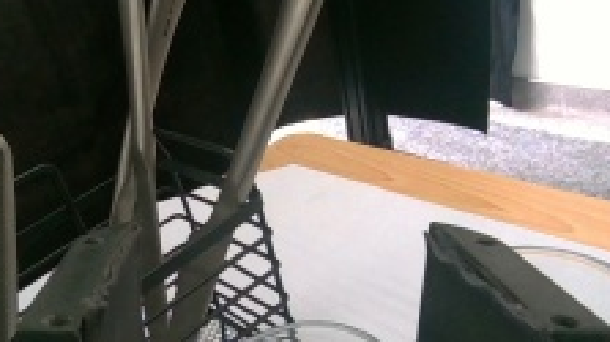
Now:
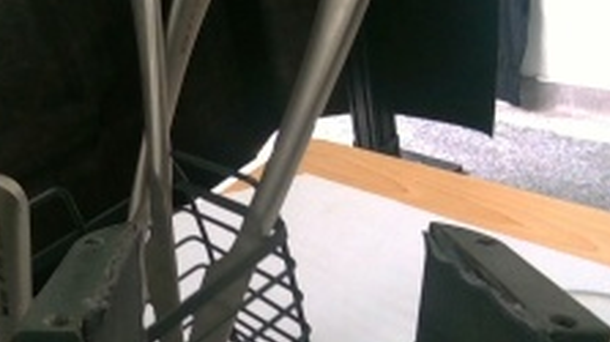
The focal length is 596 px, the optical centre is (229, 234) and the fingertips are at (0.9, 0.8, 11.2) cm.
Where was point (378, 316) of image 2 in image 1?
[361, 294]
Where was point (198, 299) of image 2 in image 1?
[177, 262]
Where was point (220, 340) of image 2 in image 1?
[202, 301]
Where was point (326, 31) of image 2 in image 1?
[294, 6]
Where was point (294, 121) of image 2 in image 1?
[265, 92]
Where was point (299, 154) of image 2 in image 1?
[271, 122]
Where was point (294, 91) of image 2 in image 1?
[265, 64]
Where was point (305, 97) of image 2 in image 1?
[275, 68]
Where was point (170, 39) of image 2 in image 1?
[153, 23]
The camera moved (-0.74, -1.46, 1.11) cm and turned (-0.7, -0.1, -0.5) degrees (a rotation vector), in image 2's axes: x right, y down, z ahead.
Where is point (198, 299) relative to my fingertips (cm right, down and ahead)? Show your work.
In image 1: (177, 262)
Lens distortion: small
Without the rotation = (177, 262) rotated by (0.7, 0.1, 0.5) degrees = (178, 254)
Parallax in y = 254 - 299 = -45 px
Pixels from centre = 254 - 234 = 20 px
Depth = (focal length * move down - pixels from centre * move ahead) / parallax = (596 * (-1.46) - 20 * 1.11) / (-45) = (-870.16 - 22.2) / (-45) = -892.36 / (-45) = 19.8 cm
Right of the camera = (x - centre x) * depth / focal length = (198 - 229) * 19.8 / 596 = -1.0 cm
Down from the camera = (y - centre y) * depth / focal length = (299 - 234) * 19.8 / 596 = 2.2 cm
Offset = (right, down, depth) - fingertips = (-1.0, 2.2, 19.8) - (0.9, 0.8, 11.2) = (-1.9, 1.4, 8.6) cm
If I closed now, would that point be between the fingertips? no
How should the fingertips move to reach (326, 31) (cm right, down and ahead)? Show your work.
In image 1: (294, 6)
Lens distortion: small
Without the rotation = (294, 6) rotated by (0.7, 0.1, 0.5) degrees = (297, -2)
Parallax in y = -2 - 31 = -33 px
Pixels from centre = -2 - 234 = -236 px
Depth = (focal length * move down - pixels from centre * move ahead) / parallax = (596 * (-1.46) - (-236) * 1.11) / (-33) = (-870.16 - (-261.96)) / (-33) = -608.2 / (-33) = 18.4 cm
Right of the camera = (x - centre x) * depth / focal length = (326 - 229) * 18.4 / 596 = 3.0 cm
Down from the camera = (y - centre y) * depth / focal length = (31 - 234) * 18.4 / 596 = -6.3 cm
Offset = (right, down, depth) - fingertips = (3.0, -6.3, 18.4) - (0.9, 0.8, 11.2) = (2.1, -7.1, 7.2) cm
If I closed now, would that point be between the fingertips? no
